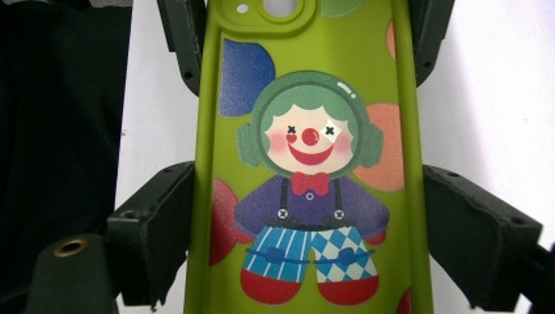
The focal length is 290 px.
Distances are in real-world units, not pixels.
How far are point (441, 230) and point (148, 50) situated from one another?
0.643ft

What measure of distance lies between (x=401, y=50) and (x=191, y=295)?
94 millimetres

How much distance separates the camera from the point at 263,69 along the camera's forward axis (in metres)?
0.089

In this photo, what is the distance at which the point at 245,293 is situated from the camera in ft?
0.247

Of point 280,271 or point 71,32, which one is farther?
point 71,32

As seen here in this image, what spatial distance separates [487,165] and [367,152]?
0.466ft

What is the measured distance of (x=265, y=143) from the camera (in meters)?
0.084

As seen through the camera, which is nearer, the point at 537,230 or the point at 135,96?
the point at 537,230

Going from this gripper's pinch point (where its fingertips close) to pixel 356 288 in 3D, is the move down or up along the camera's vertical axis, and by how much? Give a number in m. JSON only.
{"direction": "down", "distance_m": 0.029}

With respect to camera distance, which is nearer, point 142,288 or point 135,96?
point 142,288

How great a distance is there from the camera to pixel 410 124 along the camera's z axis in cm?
8.3

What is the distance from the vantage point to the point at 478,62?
0.646ft

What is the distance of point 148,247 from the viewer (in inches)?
2.37

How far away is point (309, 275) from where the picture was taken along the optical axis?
0.250ft

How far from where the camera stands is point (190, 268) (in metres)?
0.076

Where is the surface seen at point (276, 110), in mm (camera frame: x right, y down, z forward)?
(0, -14, 86)

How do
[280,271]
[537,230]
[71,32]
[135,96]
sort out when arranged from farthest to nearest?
[71,32] → [135,96] → [280,271] → [537,230]

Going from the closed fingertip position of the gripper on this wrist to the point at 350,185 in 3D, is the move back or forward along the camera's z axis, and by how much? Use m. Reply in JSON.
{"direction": "back", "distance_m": 0.031}

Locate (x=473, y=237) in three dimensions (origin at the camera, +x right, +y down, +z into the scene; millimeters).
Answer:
(44, 18, 64)

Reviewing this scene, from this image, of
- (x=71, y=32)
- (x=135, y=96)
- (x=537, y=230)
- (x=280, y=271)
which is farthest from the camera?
(x=71, y=32)

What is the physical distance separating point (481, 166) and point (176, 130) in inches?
7.55

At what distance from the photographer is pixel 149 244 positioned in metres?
0.060

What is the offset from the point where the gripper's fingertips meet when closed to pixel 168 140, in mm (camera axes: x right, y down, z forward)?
(-76, -17, 62)

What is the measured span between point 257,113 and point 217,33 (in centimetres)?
3.0

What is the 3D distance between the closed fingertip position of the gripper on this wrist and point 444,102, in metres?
0.134

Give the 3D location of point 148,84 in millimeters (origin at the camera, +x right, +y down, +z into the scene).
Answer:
(-83, -47, 184)

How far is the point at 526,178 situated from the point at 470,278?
157 mm
